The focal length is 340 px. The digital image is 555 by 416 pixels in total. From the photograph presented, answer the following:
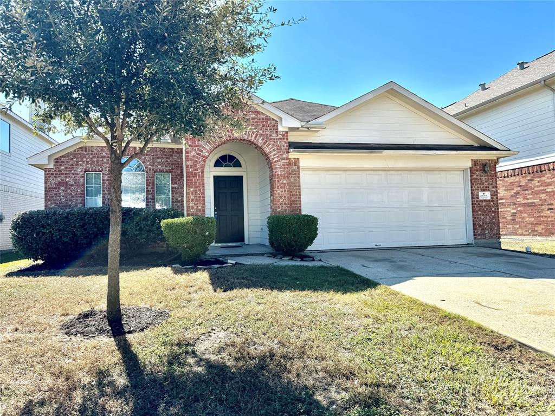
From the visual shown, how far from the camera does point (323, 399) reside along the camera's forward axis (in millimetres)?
2516

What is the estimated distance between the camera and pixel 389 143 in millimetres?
10984

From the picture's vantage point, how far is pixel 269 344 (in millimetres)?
3400

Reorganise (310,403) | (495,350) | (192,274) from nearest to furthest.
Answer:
(310,403), (495,350), (192,274)

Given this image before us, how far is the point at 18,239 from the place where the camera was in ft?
28.5

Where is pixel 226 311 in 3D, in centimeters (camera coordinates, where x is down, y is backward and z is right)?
(133, -436, -65)

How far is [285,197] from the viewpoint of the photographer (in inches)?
380

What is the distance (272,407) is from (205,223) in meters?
5.74

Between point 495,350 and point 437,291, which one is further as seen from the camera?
point 437,291

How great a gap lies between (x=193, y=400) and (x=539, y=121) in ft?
50.6

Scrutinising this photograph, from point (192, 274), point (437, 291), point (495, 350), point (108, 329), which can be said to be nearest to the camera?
point (495, 350)

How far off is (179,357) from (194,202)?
624cm

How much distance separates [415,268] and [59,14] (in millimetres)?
7062

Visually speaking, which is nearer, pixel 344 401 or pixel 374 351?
pixel 344 401

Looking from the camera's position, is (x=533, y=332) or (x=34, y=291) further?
(x=34, y=291)

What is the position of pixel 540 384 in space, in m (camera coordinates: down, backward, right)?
(1.36, -2.63, 2.03)

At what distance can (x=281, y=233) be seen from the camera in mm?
8484

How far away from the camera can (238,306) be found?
15.0 ft

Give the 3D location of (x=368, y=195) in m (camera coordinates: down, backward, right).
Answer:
(-0.37, -10.38, 2.79)

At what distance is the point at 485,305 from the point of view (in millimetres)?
4504

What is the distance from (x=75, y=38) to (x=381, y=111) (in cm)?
939

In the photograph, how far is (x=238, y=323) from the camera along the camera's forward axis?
156 inches

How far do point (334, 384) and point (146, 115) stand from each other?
356 cm
